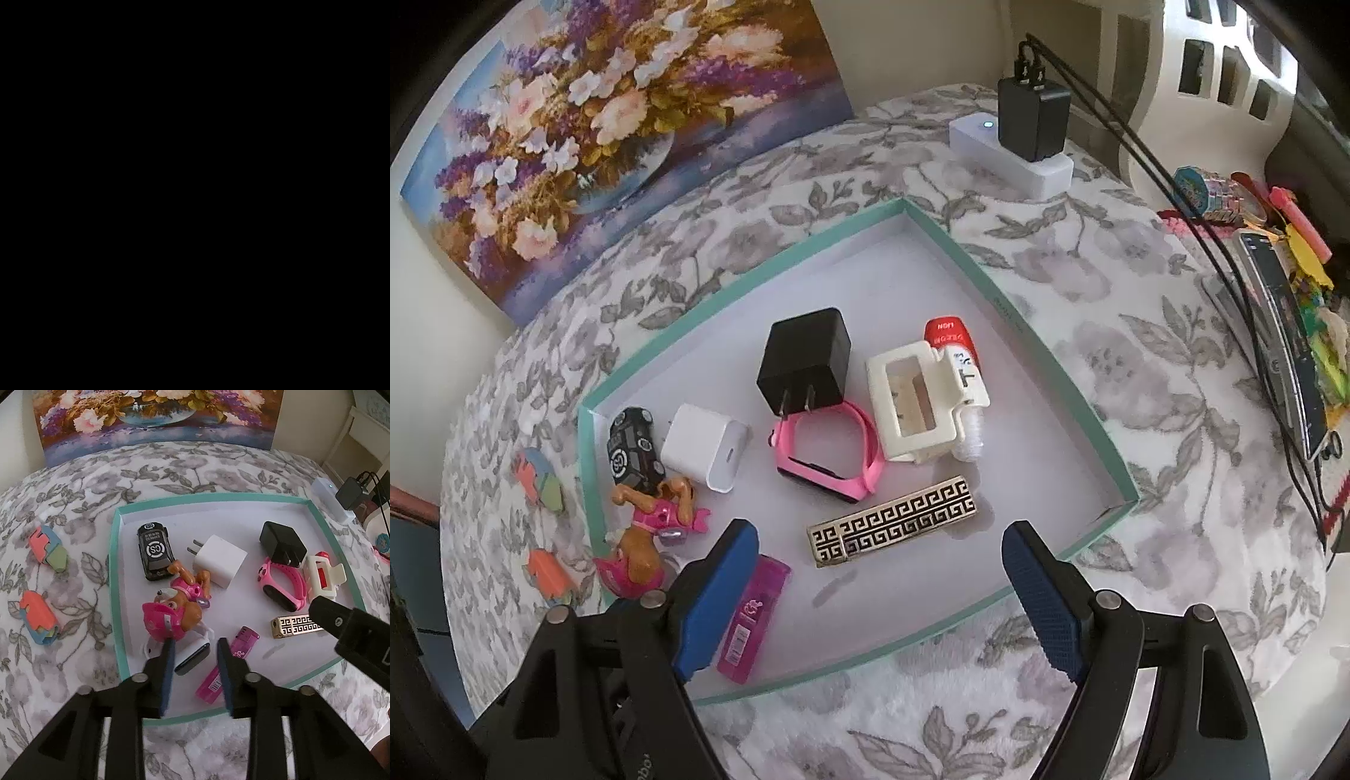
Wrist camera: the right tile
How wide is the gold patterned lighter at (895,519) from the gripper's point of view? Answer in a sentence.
The real width of the gold patterned lighter at (895,519) is roughly 0.019 m.
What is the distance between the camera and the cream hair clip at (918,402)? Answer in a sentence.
From where the picture was taken, the cream hair clip at (918,402) is about 0.171 m away.
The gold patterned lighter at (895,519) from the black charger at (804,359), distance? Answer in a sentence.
The distance separating the gold patterned lighter at (895,519) and the black charger at (804,359) is roughly 0.085 m.
